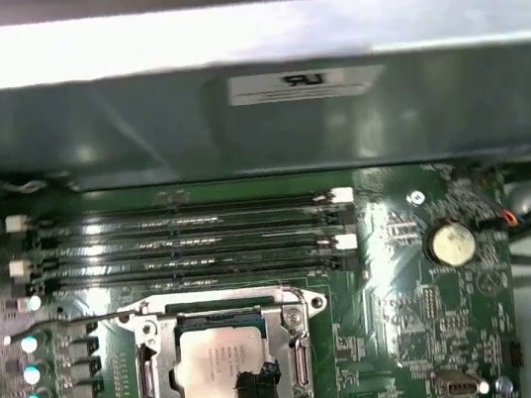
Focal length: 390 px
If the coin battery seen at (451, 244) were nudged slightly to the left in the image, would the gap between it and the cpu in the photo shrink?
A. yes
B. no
A
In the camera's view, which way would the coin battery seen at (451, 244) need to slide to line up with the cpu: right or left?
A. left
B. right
A
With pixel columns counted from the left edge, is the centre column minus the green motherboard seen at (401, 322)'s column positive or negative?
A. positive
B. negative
B
